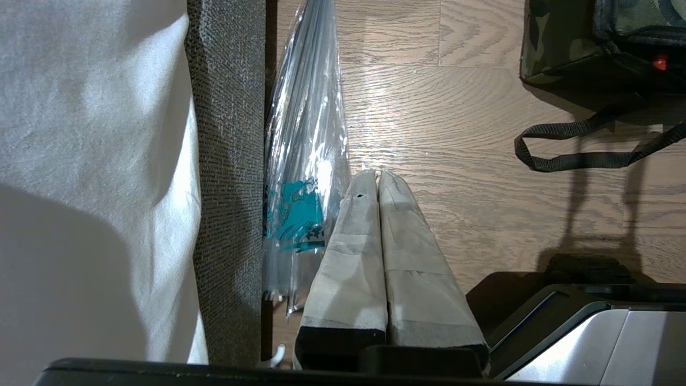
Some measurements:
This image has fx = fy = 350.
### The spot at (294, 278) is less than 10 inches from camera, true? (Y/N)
N

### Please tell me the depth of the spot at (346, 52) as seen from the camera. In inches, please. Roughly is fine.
Around 22 inches.

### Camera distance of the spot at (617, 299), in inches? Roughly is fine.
Roughly 13 inches from the viewpoint.

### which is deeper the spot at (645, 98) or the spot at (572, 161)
The spot at (572, 161) is the more distant one.

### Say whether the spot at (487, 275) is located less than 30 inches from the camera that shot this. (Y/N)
Y

